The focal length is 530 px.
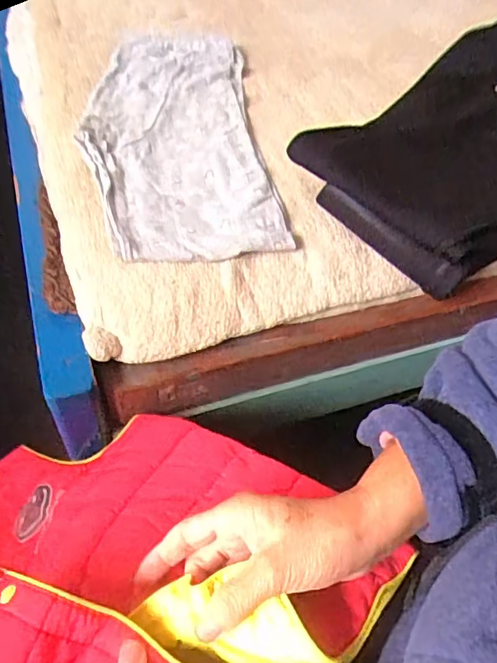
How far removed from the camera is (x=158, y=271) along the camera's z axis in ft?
1.558

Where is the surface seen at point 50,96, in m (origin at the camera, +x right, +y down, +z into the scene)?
(-0.239, -0.284, 0.636)

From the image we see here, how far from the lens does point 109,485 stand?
40.7 cm

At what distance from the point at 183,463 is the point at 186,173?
1.006 ft

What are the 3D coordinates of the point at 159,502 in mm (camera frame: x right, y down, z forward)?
(-65, 126, 387)

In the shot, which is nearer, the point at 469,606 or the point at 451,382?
the point at 469,606

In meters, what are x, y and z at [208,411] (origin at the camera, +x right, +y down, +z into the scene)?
(-0.038, 0.077, 0.507)

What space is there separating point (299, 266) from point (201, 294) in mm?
100

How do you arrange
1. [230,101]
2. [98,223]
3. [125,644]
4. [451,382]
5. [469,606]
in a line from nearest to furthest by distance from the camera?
[469,606] < [125,644] < [451,382] < [98,223] < [230,101]

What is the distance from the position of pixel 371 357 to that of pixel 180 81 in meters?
0.419

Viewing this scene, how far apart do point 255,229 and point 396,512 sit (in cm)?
29.8

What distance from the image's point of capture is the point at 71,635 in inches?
11.34

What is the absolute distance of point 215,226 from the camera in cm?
51.0

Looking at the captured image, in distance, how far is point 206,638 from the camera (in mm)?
290

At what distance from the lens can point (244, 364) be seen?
1.581ft

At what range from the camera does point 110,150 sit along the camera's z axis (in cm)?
56.7

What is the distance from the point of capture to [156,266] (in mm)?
476

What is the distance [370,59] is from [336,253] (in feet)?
1.423

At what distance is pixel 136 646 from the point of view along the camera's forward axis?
285mm

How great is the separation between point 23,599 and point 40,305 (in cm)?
24.9

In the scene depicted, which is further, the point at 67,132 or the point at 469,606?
the point at 67,132

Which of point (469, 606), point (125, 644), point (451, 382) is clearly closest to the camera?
point (469, 606)
